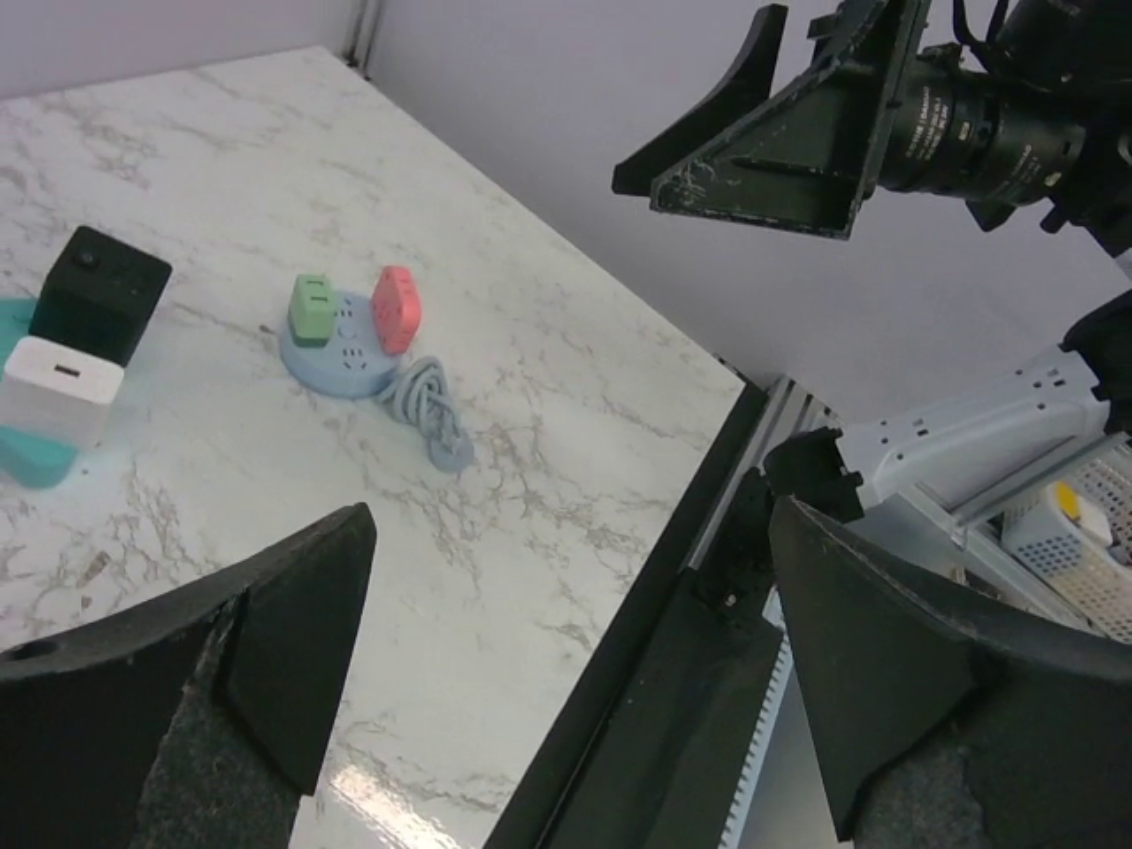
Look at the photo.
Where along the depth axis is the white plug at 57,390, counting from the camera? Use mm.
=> 394 millimetres
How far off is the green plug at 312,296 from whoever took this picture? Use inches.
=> 21.1 inches
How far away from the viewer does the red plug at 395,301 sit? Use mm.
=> 569 millimetres
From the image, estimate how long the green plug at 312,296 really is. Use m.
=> 0.054 metres
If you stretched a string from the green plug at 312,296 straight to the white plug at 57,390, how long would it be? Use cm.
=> 18.8 centimetres
